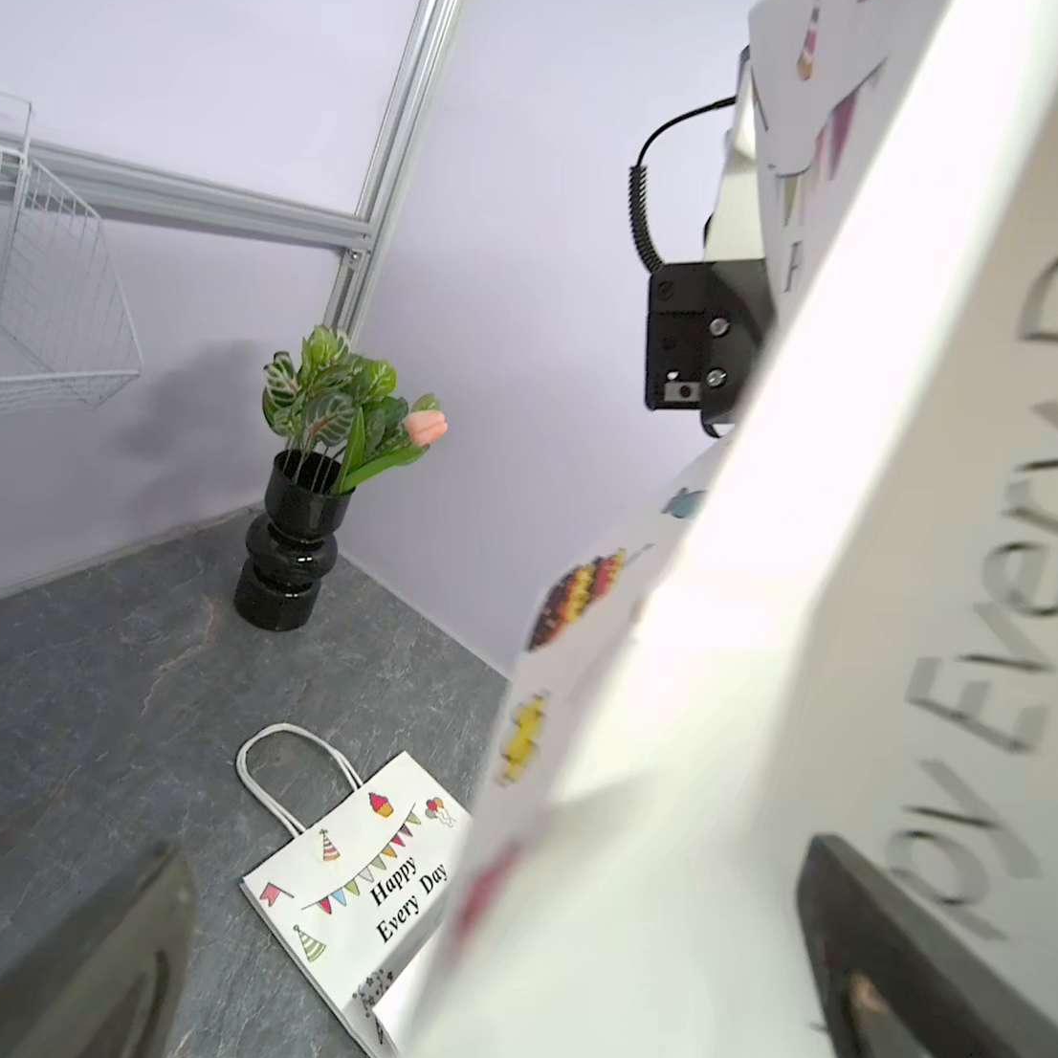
How big is the black vase along its longest side, in m? Digits only. Answer: 0.195
Check whether the width of the black vase is under 0.048 metres. Answer: No
Give me the range from the camera to the potted plant. (in m) Digits only. Answer: 0.679
Which one is closer to the lens, the bag at (343, 892) or the black vase, in this image? Answer: bag
